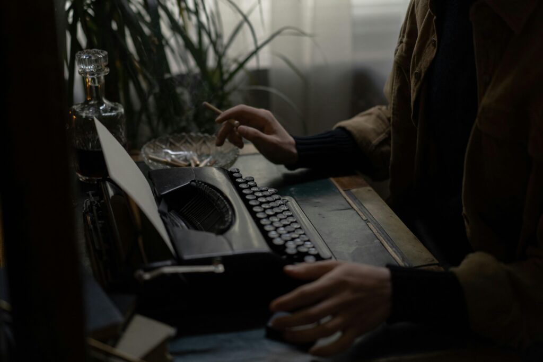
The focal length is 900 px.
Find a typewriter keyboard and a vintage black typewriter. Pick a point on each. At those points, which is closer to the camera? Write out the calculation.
Typewriter keyboard: pixel (277, 221), depth ≈ 128.8 cm
Vintage black typewriter: pixel (201, 239), depth ≈ 115.4 cm
Comparison: 115.4 < 128.8
Closer: vintage black typewriter
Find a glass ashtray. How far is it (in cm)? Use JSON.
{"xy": [187, 151], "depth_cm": 165.7}
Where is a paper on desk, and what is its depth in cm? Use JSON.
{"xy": [130, 179], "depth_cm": 118.3}
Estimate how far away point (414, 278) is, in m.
1.17
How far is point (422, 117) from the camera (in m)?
1.52
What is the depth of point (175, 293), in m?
1.15
